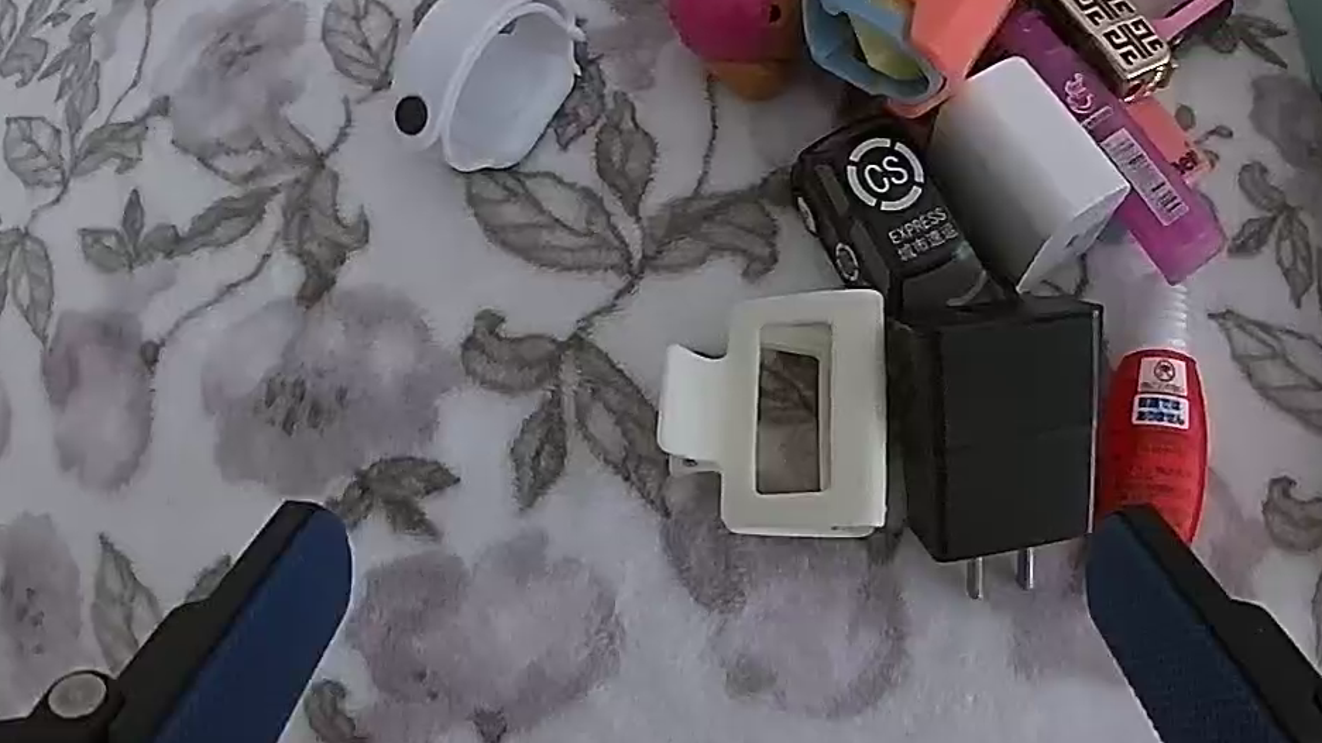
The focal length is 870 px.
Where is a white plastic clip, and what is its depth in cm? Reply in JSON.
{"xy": [706, 422], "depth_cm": 18.7}
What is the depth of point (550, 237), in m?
0.231
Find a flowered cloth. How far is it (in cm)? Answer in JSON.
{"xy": [79, 262], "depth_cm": 23.8}
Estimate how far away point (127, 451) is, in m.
0.211
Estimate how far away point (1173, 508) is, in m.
0.174
